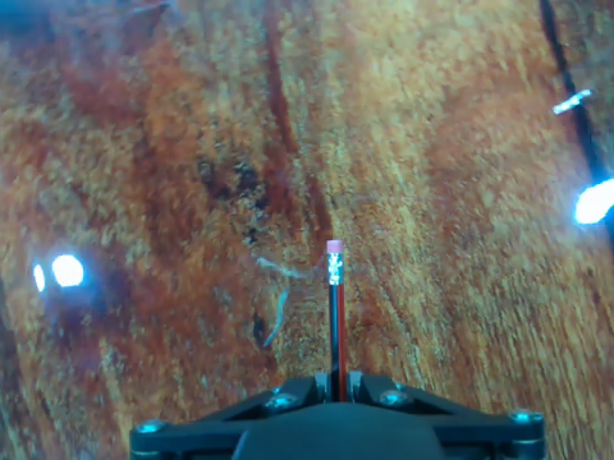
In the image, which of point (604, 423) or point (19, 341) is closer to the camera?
point (604, 423)

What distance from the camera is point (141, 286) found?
340mm

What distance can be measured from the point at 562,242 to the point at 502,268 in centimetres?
3.7

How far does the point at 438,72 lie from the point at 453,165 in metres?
0.05

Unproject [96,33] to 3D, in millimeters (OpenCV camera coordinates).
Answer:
(-118, -110, 335)

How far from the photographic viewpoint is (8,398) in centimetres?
34.8

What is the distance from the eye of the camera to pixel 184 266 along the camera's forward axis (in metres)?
0.34

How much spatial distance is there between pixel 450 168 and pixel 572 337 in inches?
4.69

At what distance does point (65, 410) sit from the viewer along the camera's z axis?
346 millimetres

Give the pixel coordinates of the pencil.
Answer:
(334, 307)

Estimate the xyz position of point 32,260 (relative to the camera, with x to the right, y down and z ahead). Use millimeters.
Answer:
(-156, 17, 344)

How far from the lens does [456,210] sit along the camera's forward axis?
324 mm

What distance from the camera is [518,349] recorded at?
32.4 cm

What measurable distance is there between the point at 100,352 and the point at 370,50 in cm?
23.1

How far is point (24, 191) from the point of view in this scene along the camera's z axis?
1.123 feet

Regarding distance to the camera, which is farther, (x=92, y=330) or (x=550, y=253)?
(x=92, y=330)

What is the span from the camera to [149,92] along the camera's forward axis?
1.095 feet

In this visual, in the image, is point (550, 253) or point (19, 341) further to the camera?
point (19, 341)
